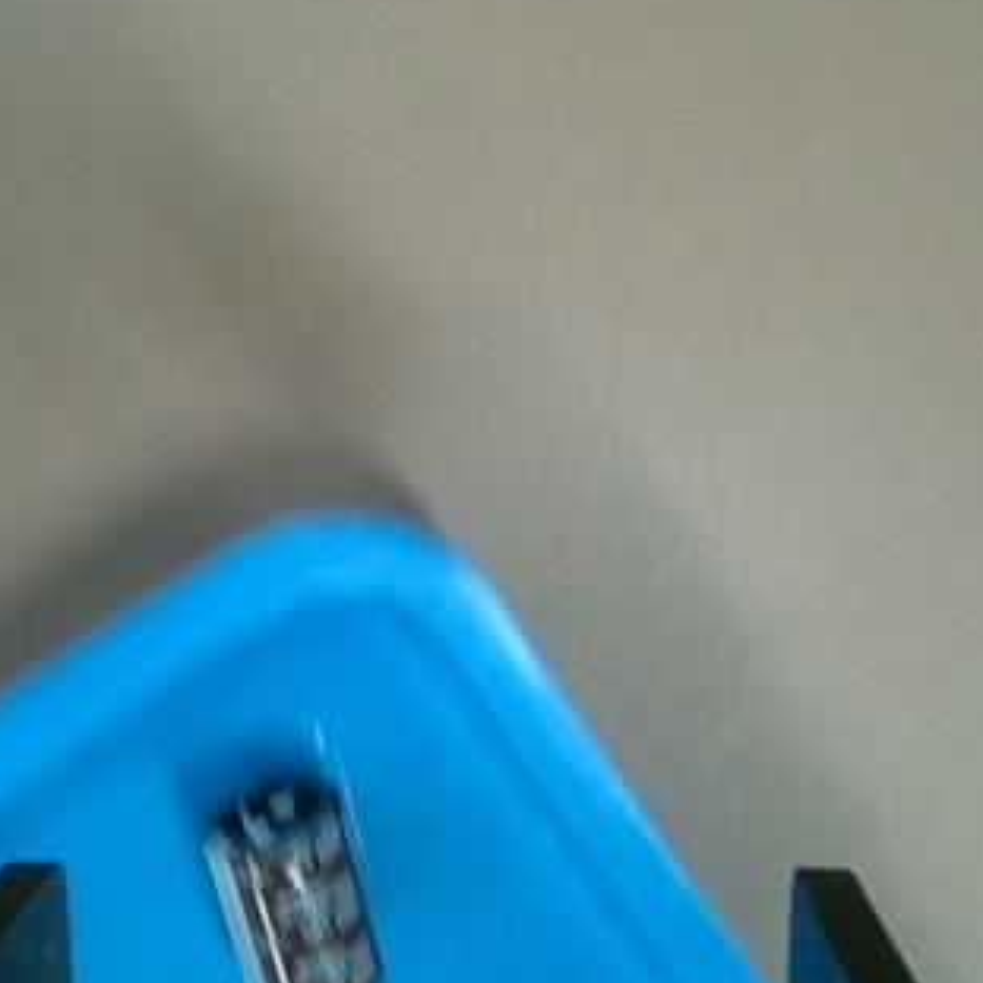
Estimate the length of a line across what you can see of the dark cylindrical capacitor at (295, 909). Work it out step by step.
Real span ≈ 2.7 cm
Edge pixels: (229, 929), (360, 891)
Apparent span = √((360 − 229)² + (929 − 891)²) = 136 px
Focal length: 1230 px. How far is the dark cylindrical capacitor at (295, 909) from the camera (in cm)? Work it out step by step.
Depth = focal length × real span ÷ apparent span = 1230 × 2.7 ÷ 136 = 24.4 cm
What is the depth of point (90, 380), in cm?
24.6
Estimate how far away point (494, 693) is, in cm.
24.6
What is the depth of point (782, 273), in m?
0.26
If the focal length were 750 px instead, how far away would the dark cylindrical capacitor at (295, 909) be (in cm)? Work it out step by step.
Depth = focal length × real span ÷ apparent span = 750 × 2.7 ÷ 136 = 14.9 cm
